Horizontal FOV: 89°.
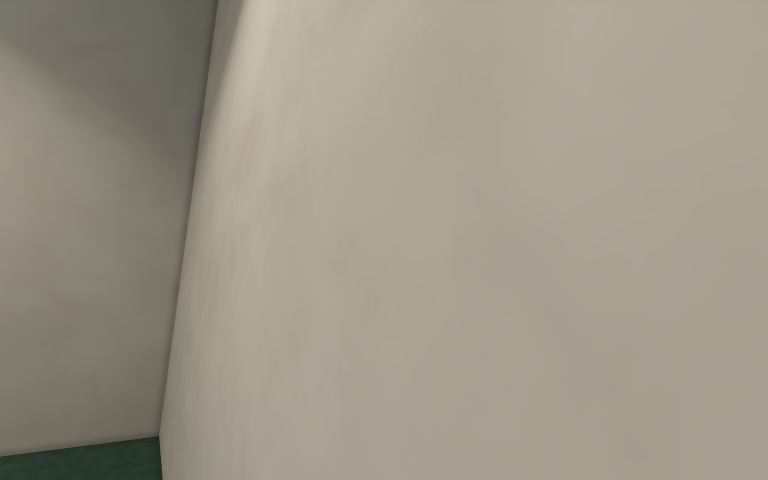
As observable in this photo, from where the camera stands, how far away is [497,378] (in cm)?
25.7

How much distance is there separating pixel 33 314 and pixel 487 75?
2.214m

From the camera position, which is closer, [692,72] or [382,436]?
[692,72]

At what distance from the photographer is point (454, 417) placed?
28.5 centimetres

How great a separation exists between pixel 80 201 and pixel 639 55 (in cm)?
220.5

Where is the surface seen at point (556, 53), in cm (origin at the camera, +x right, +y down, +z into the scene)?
(10.9, -11.8, 24.8)

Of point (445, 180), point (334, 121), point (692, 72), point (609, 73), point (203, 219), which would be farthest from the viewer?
point (203, 219)

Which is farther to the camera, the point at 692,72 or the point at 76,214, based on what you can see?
the point at 76,214

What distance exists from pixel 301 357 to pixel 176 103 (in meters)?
1.912

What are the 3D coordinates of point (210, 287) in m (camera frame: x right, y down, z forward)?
(-0.543, 0.149, 1.230)

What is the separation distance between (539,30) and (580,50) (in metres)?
0.040

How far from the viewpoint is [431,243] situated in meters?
0.331

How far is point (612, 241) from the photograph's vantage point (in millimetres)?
205

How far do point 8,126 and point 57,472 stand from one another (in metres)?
1.468

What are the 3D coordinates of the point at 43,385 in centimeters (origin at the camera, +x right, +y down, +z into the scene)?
(-152.8, 65.3, 176.3)

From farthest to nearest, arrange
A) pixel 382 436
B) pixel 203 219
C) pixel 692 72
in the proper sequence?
pixel 203 219, pixel 382 436, pixel 692 72

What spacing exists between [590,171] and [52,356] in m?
2.310

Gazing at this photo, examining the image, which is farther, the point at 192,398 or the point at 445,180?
the point at 192,398

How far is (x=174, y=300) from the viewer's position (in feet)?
6.629

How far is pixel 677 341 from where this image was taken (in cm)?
17.6

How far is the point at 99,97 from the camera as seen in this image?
1.814 metres

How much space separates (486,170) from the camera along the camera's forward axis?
0.287m

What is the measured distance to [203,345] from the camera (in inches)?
47.84
